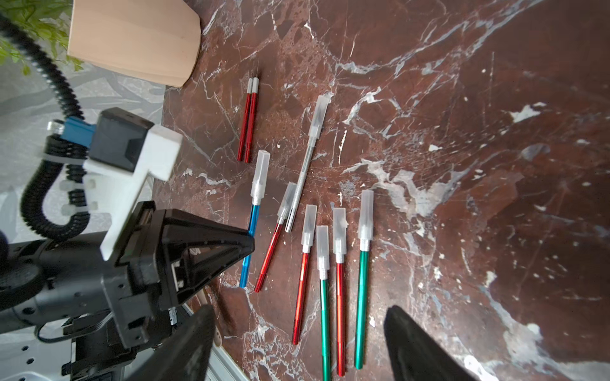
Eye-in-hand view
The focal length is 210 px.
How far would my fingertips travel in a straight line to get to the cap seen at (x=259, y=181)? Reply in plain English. 12.1 cm from the fingertips.
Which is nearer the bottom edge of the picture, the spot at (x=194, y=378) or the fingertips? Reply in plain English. The spot at (x=194, y=378) is closer to the bottom edge than the fingertips.
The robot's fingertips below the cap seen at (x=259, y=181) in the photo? Yes.
